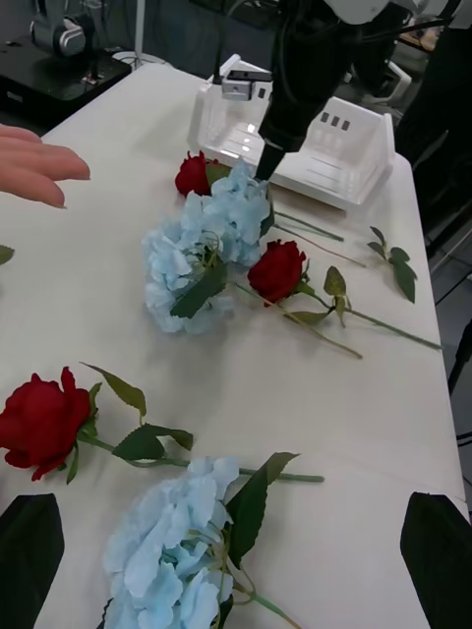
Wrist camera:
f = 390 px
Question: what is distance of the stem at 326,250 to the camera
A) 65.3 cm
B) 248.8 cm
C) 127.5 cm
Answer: A

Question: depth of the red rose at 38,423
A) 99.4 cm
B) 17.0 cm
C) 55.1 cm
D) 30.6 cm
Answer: D

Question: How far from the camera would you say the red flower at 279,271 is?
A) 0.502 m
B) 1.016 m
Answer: A

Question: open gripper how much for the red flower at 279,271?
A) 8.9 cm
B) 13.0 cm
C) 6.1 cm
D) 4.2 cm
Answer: C

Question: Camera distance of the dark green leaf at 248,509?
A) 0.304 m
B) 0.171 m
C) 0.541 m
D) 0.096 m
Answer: A

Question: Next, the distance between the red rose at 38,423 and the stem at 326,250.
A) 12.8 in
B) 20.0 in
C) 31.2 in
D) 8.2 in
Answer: B

